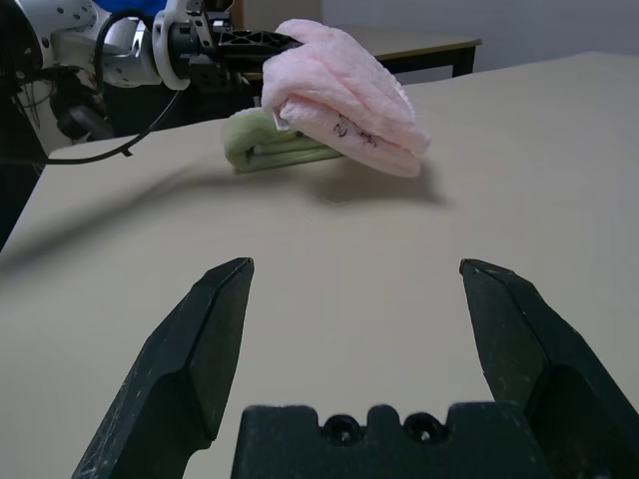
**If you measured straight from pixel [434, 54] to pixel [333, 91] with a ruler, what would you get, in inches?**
Roughly 43.4 in.

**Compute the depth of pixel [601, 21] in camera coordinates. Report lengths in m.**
Roughly 1.041 m.

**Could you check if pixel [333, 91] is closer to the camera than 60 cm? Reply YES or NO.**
YES.

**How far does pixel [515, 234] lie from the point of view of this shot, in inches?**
Roughly 12.9 in.

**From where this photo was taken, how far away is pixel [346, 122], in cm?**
Roughly 33.3 cm.

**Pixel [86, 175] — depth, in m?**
Roughly 0.471 m.

